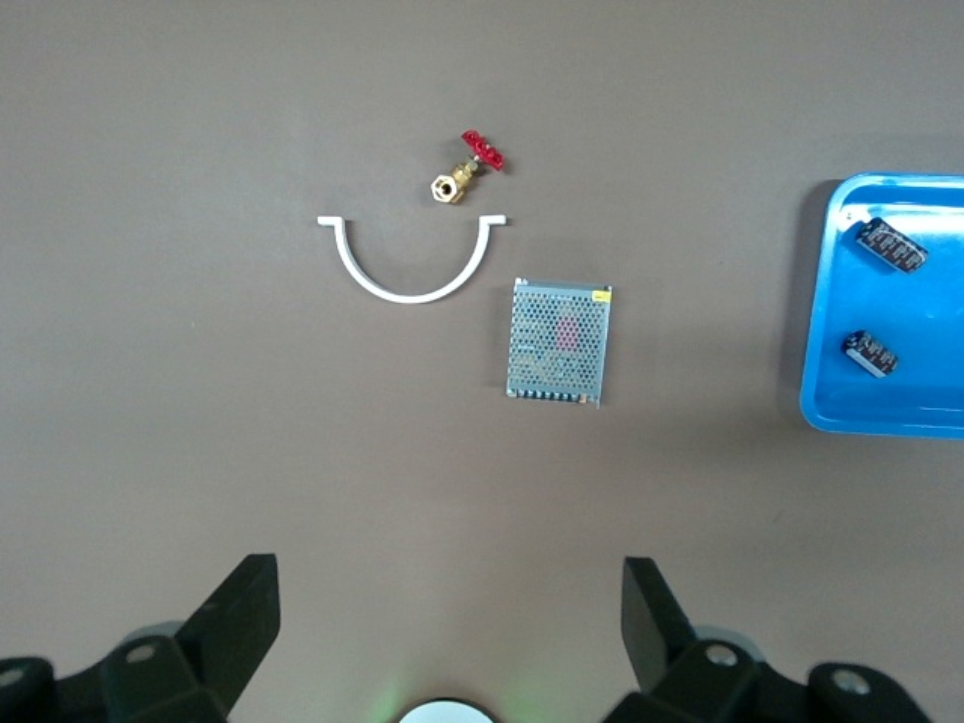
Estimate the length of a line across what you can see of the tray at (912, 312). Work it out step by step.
Real size: about 26.4 cm
Opposite edges: (881, 173), (881, 433)
Size in pixels = 433 - 173 = 260 px
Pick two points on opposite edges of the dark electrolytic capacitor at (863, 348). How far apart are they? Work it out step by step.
Real size: about 5.7 cm
Opposite edges: (848, 336), (891, 371)
Size in pixels = sqrt((891 - 848)^2 + (371 - 336)^2) = 55 px
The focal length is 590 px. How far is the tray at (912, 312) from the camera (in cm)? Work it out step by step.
Depth = focal length * real size / size in pixels = 590 * 26.4 / 260 = 59.9 cm
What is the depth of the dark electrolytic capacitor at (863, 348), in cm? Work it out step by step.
Depth = focal length * real size / size in pixels = 590 * 5.7 / 55 = 61.1 cm
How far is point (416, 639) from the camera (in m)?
0.721
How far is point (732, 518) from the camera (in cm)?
66.8
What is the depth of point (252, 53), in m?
0.607
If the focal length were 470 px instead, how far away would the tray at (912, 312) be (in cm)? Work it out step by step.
Depth = focal length * real size / size in pixels = 470 * 26.4 / 260 = 47.7 cm
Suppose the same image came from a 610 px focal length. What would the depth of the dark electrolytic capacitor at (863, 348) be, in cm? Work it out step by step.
Depth = focal length * real size / size in pixels = 610 * 5.7 / 55 = 63.2 cm
